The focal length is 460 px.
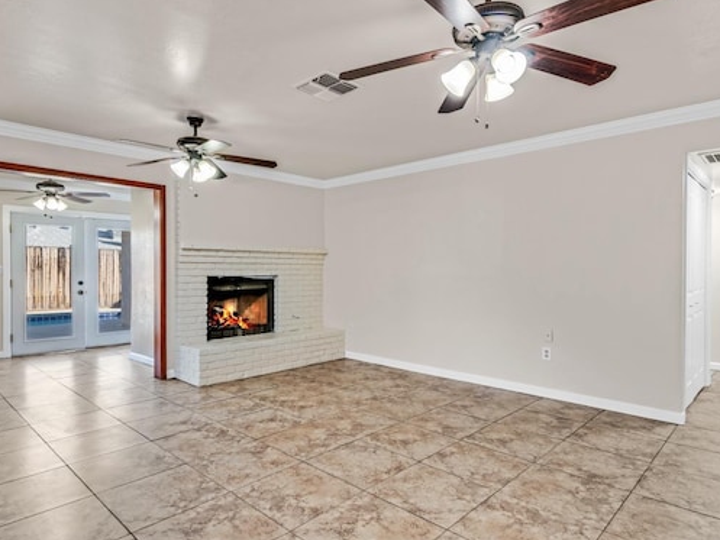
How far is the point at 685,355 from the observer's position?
12.9 ft

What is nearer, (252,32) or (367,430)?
(252,32)

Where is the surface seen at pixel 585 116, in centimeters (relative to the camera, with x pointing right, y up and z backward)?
(188, 128, -392)

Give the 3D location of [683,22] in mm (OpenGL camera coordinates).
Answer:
(1669, 1283, -2454)

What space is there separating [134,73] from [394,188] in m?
3.45

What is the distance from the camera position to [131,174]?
474 centimetres

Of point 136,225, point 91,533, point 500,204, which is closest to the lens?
point 91,533

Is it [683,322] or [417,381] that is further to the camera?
[417,381]

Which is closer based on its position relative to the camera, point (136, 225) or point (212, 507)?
point (212, 507)

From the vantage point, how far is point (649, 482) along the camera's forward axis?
9.14ft

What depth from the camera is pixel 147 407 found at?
4.06 m

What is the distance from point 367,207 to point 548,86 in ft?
10.4

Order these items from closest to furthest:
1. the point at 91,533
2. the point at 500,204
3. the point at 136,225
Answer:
the point at 91,533 → the point at 500,204 → the point at 136,225

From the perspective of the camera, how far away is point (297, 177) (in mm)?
6245

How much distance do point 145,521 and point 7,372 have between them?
450 centimetres

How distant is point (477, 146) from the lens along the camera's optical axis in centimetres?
486

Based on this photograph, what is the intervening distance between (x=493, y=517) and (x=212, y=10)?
294 centimetres

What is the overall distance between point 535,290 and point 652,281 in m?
0.99

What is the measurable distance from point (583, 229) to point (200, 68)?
3509mm

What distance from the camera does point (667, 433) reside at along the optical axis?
360cm

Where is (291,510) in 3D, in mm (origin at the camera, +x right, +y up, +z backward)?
(-362, -1269, -2381)

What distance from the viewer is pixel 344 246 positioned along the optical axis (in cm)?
641

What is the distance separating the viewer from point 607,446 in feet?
10.9
